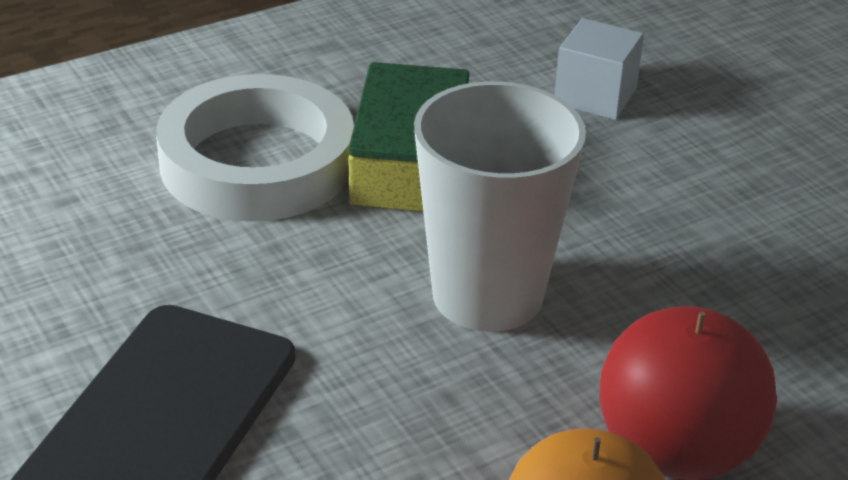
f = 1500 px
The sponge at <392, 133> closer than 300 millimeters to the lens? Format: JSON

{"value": false}

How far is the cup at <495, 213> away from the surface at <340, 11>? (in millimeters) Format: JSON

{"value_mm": 331}

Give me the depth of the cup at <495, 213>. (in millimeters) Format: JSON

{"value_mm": 658}

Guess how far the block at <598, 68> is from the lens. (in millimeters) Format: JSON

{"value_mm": 845}

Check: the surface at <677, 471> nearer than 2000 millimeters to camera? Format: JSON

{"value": true}

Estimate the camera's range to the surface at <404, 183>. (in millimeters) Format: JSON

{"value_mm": 774}

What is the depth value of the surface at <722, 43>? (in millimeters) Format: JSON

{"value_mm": 932}

